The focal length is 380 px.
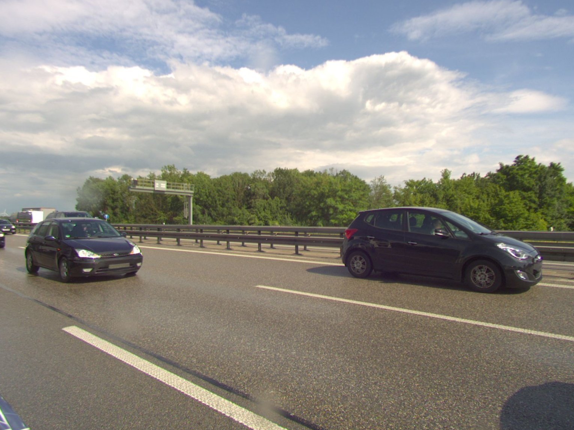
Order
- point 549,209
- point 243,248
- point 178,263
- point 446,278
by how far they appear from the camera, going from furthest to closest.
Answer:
point 549,209 > point 243,248 > point 178,263 > point 446,278

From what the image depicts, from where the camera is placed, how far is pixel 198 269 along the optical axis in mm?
10387

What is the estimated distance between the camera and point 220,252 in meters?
15.3

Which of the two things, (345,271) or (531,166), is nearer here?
(345,271)

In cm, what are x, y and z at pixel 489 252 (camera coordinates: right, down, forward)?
(383, 69, 706)

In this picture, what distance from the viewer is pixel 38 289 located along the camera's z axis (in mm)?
7845

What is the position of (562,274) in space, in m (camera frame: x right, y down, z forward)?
(6.57, 1.39, 8.94)

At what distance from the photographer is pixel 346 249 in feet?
29.5

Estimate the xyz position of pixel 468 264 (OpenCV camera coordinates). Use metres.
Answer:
(3.39, 0.90, 7.01)

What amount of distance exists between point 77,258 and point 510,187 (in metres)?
59.0

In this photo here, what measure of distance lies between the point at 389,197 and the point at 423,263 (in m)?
47.4

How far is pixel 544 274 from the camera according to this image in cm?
903

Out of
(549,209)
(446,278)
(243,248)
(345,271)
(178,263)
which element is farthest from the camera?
(549,209)

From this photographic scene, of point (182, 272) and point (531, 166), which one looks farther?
point (531, 166)

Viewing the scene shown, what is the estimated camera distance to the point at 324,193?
49240 millimetres

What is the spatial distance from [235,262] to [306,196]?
43.0 m

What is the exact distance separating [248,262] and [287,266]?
4.59ft

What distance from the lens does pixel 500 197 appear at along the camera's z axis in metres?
50.0

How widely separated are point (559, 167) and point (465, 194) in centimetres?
1271

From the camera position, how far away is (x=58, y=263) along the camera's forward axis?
8677 mm

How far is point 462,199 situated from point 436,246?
46958mm

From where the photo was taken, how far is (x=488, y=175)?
183 feet

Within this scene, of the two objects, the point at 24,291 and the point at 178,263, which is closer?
the point at 24,291
